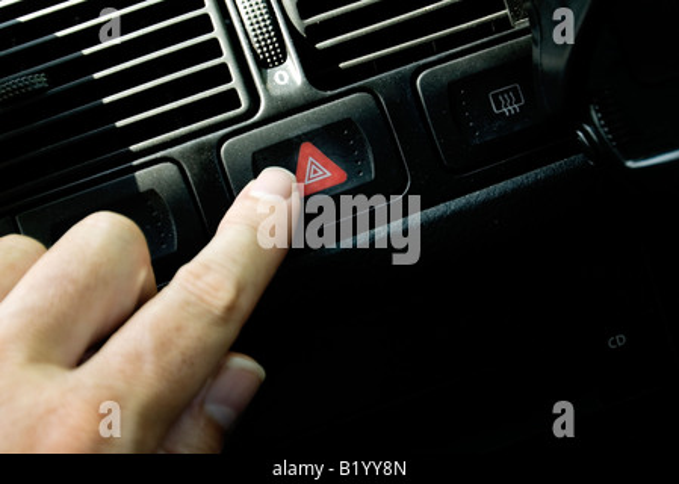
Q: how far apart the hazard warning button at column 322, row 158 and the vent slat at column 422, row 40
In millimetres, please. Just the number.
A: 50
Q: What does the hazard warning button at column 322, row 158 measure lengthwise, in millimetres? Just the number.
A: 39
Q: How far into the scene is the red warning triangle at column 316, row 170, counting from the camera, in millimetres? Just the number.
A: 320
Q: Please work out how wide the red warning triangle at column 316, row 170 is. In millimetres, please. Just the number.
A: 15
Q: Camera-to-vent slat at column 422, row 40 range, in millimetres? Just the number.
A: 320
